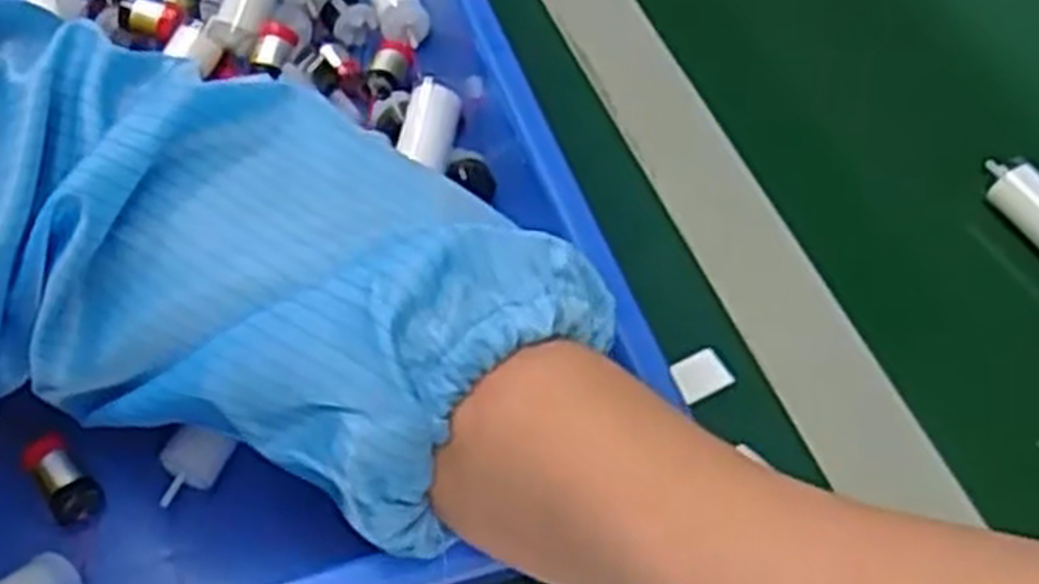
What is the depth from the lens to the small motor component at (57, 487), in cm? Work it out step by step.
Edge pixels: (38, 438), (89, 522)
Real size parallel to the image plane ~ 3.1 cm
Apparent size = sqrt((89 - 38)**2 + (522 - 438)**2) = 98 px
Focal length ~ 1110 px
Distance = focal length * real size / apparent size = 1110 * 3.1 / 98 = 35.1 cm
